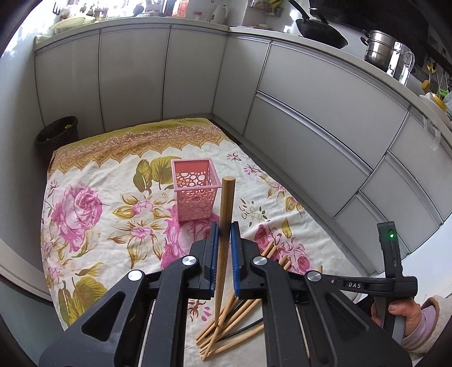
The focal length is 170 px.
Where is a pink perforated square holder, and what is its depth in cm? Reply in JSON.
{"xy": [195, 192], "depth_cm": 27.8}
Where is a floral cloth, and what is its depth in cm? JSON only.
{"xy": [93, 214], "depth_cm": 28.8}
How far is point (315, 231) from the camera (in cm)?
37.8
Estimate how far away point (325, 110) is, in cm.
62.1
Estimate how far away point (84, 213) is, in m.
0.281
